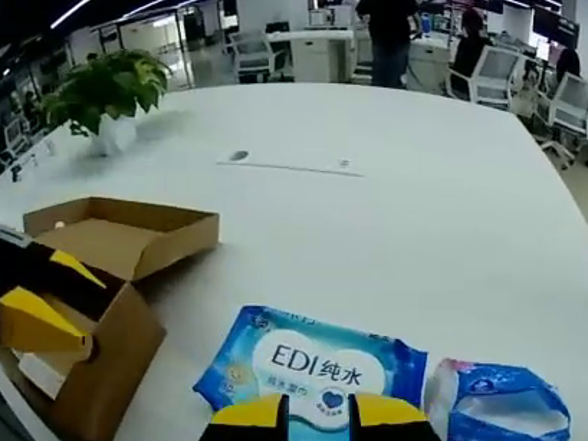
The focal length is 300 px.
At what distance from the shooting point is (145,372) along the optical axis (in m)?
0.264

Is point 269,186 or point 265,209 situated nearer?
point 265,209

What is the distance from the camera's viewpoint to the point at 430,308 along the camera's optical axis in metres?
0.291

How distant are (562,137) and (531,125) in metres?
0.446

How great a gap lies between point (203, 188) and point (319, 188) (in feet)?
0.679

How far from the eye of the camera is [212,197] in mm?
499

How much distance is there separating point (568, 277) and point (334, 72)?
319.5cm

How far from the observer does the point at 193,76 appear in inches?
179.00

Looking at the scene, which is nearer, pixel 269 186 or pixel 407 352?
pixel 407 352

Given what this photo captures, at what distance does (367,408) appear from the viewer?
84 millimetres

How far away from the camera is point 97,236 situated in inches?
14.81

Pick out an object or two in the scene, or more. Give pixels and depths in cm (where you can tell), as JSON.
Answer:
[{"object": "open cardboard shoe box", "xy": [92, 341], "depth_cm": 20.1}, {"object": "crumpled blue packet", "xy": [508, 411], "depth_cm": 14.6}, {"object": "thin cable", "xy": [285, 167]}, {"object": "potted plant", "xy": [107, 88], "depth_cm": 62.0}, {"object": "blue wipes pack", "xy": [315, 372], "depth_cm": 21.7}]

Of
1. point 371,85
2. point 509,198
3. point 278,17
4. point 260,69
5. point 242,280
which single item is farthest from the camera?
point 278,17

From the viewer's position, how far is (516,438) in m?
0.125

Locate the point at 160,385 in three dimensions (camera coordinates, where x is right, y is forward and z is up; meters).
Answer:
(-0.140, 0.252, -0.161)

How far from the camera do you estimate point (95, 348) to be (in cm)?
20.3

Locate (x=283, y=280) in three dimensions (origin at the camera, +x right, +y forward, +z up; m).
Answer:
(-0.012, 0.344, -0.069)

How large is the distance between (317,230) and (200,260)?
16.0 centimetres
